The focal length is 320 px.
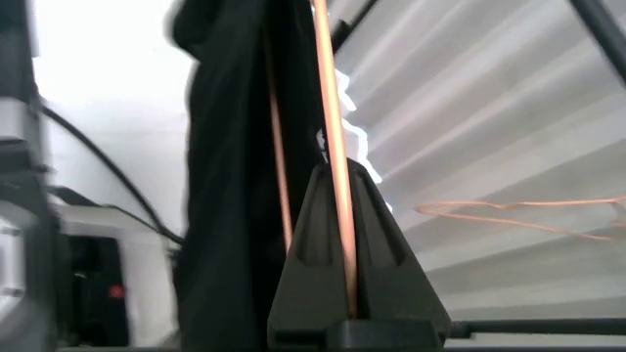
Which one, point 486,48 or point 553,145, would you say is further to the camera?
point 486,48

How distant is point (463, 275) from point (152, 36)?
1608mm

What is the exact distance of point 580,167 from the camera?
0.879 meters

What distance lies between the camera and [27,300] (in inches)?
12.61

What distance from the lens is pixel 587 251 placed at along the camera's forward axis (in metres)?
0.880

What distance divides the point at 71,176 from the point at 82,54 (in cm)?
50.2

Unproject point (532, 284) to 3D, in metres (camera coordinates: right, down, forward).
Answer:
(0.708, 0.342, 1.007)

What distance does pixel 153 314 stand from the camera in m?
0.782

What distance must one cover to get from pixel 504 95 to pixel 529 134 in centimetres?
15.6

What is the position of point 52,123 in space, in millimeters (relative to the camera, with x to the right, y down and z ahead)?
(-863, -179, 1045)

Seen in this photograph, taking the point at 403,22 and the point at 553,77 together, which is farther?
the point at 403,22

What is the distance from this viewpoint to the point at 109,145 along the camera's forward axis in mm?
1111

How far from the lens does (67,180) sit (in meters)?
1.009

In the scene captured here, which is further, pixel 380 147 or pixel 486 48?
pixel 380 147

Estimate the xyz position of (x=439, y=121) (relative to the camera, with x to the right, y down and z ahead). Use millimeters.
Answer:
(517, -224, 1277)

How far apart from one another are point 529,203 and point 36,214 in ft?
3.891

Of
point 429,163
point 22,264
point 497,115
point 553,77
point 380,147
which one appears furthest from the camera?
point 380,147

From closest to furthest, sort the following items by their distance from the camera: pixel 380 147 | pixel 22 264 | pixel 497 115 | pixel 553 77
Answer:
pixel 22 264, pixel 553 77, pixel 497 115, pixel 380 147

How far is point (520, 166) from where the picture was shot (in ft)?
3.342

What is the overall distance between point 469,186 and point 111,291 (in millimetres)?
1182

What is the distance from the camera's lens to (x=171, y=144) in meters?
1.219

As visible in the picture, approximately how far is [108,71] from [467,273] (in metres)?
1.573

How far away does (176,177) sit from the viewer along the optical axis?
1176 millimetres
